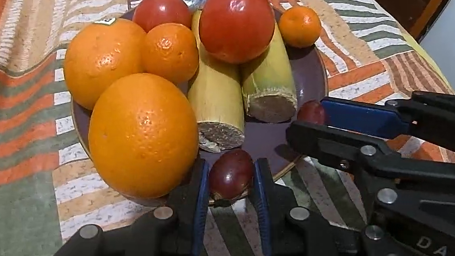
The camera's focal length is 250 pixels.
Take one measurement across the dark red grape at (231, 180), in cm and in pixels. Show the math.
Actual size ≈ 2.6 cm
Edge pixels: (231, 150), (231, 202)
Apparent size = 202 - 150 = 52 px
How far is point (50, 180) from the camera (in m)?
0.132
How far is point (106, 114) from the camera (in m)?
0.103
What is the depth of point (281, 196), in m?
0.089
